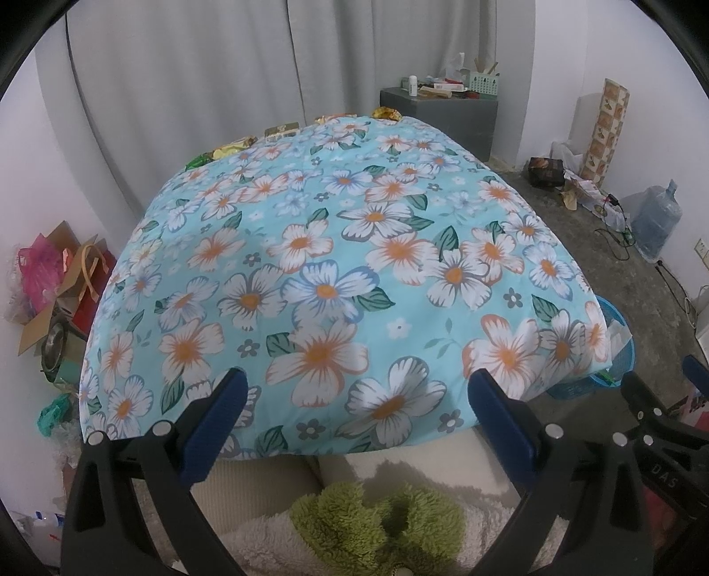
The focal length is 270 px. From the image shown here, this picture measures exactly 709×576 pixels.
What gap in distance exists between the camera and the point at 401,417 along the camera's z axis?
0.511ft

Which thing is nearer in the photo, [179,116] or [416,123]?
[416,123]

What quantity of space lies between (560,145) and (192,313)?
1894mm

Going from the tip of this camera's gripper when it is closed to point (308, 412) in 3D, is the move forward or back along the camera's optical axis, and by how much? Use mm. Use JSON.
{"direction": "forward", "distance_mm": 23}

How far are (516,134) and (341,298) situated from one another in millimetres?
1536

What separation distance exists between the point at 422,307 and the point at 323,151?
30.1cm

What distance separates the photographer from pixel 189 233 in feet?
0.926

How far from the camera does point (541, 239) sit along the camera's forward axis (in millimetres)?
224

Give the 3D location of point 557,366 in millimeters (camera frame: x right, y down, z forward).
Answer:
(155, 52, 161)

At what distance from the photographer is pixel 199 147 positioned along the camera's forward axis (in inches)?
35.45

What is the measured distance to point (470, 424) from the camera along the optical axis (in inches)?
6.10

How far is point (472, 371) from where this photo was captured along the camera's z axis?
163mm

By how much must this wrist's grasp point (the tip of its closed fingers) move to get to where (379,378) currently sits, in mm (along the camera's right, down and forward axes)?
(16, 14, 33)

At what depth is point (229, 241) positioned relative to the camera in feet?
0.848

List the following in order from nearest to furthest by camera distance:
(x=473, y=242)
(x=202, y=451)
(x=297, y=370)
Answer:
(x=202, y=451) < (x=297, y=370) < (x=473, y=242)

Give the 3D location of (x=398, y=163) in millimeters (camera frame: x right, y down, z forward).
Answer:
(60, -180, 330)

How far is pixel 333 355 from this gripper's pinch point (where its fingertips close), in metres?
0.046

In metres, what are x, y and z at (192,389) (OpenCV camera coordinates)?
(-0.118, 0.067, 0.167)

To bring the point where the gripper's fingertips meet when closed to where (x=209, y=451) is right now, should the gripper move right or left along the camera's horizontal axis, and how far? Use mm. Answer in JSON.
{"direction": "left", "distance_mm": 45}

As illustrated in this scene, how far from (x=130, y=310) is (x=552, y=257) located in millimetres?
434

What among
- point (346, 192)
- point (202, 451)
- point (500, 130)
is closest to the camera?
point (202, 451)

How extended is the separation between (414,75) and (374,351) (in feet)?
5.002

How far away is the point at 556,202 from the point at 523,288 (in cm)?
131.3

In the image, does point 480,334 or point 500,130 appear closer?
point 480,334

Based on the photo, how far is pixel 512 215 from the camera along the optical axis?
0.811 ft

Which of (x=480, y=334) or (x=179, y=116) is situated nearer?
(x=480, y=334)

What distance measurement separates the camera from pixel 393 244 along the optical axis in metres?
0.229
